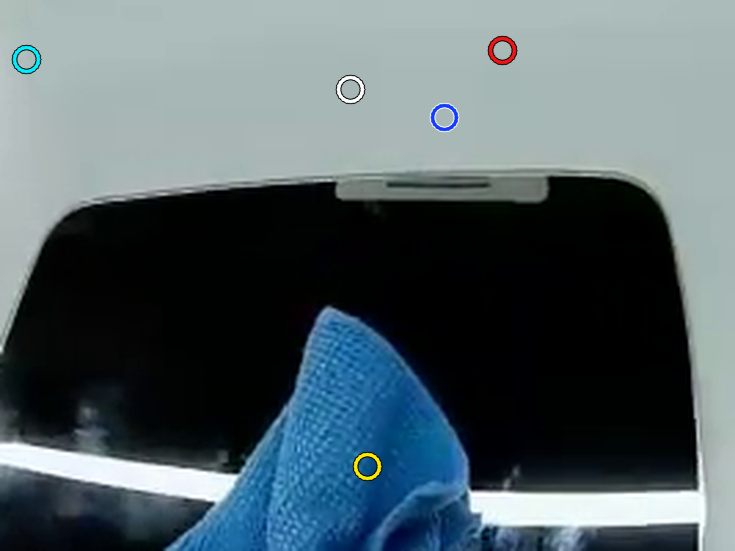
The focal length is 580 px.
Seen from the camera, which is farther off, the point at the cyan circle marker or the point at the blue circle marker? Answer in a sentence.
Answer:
Measured from the camera, the farther of the point at the cyan circle marker and the point at the blue circle marker is the point at the cyan circle marker.
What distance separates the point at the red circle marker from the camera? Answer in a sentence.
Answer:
Seen from the camera, the point at the red circle marker lies at a depth of 9.2 inches.
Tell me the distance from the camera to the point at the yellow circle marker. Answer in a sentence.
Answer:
The point at the yellow circle marker sits 4.3 inches from the camera.
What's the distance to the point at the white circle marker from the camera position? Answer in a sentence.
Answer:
Along the camera's viewing axis, the point at the white circle marker is 9.3 inches out.
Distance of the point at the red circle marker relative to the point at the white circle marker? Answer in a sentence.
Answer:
The point at the white circle marker and the point at the red circle marker sit about 2.7 inches from each other.
